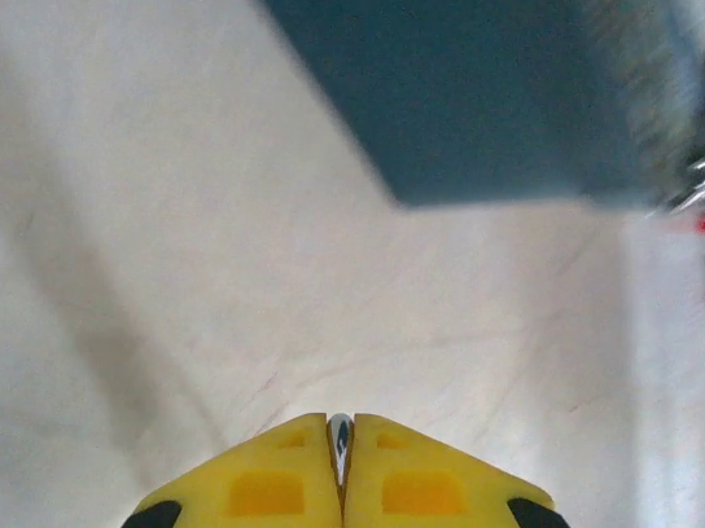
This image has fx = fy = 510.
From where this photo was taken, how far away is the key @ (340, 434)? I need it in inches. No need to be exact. 3 inches
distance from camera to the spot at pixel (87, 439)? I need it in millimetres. 101 millimetres
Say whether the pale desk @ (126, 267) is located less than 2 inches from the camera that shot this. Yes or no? no
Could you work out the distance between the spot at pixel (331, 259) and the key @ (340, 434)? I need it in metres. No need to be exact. 0.07 metres
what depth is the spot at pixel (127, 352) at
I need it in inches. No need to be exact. 4 inches
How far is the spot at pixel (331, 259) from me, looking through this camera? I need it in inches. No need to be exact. 6 inches
